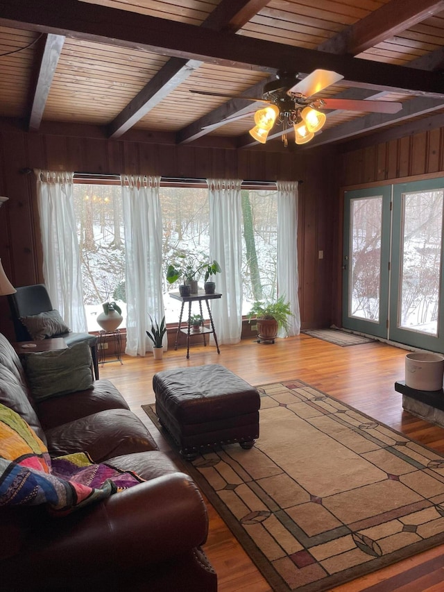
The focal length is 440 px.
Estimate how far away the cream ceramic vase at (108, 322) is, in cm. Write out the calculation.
Edges: (96, 320), (123, 320)
True size ≈ 30.6 cm
Size in the image = 123 - 96 = 27 px
Depth = focal length * true size / size in the image = 440 * 30.6 / 27 = 498.7 cm
